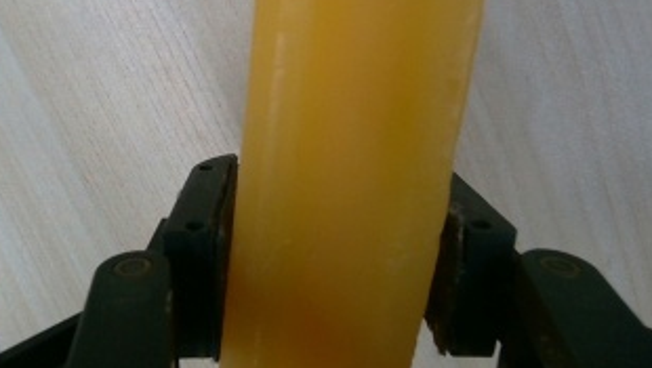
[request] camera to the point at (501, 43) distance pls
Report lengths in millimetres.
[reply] roughly 129 mm
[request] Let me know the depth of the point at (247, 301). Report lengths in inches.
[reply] roughly 2.9 in
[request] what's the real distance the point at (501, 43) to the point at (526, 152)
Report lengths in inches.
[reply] roughly 1.3 in
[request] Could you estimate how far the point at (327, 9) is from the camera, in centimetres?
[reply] roughly 5.9 cm
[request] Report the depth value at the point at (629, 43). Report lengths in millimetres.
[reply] roughly 129 mm
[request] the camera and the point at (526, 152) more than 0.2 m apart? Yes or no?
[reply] no
